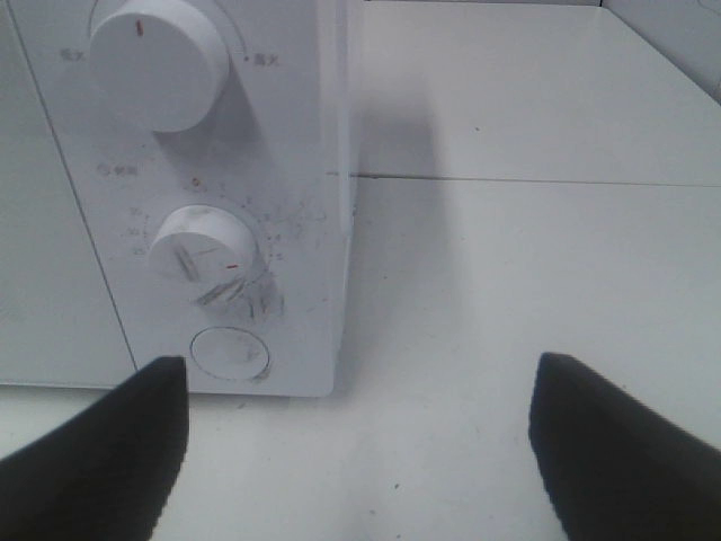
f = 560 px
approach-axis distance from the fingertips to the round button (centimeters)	12.2
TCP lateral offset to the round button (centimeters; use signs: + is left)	5.6
